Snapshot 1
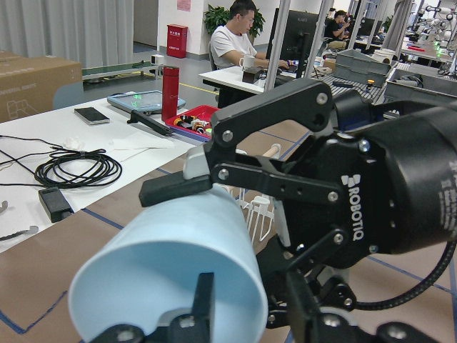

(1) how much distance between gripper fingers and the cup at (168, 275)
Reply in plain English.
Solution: Estimated at 0.05 m.
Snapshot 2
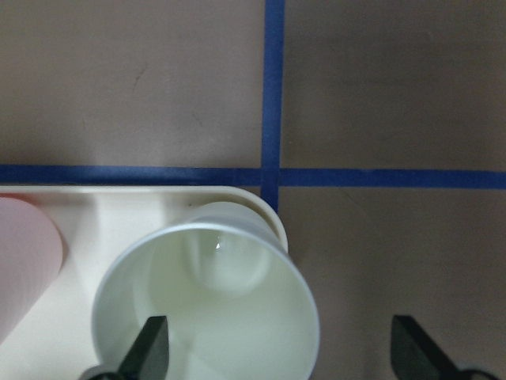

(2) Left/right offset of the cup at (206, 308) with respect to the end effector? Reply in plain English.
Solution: 0.04 m left, roughly.
